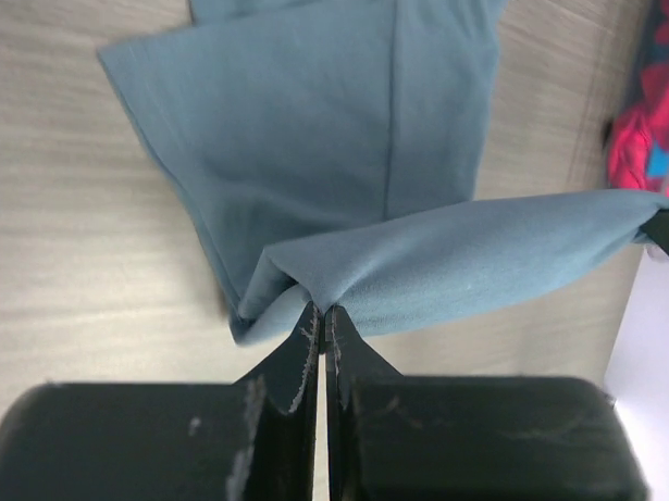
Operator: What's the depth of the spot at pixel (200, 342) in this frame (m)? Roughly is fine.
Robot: Somewhere near 0.30 metres.
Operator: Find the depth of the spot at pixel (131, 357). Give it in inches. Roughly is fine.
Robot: 11 inches, roughly.
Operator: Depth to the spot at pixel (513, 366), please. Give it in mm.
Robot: Roughly 529 millimetres from the viewpoint.
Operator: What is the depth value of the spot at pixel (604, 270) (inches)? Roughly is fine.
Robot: 23 inches from the camera.
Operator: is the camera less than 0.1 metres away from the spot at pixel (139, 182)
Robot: nope
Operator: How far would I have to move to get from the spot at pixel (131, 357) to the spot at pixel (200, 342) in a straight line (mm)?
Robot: Close to 45 millimetres.
